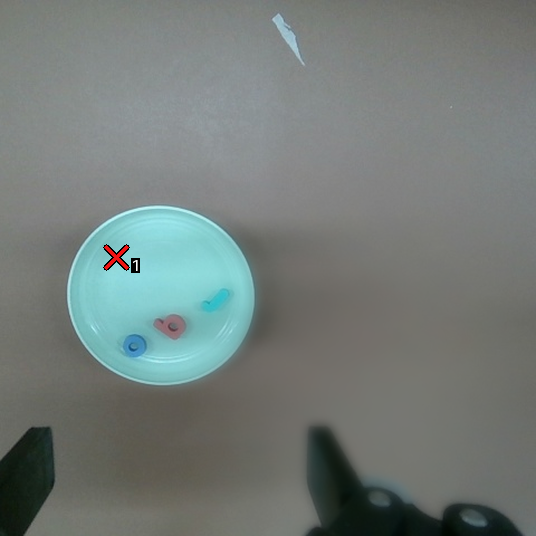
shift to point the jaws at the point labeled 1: 9.0 cm left, then 5.2 cm up
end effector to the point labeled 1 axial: 30.9 cm
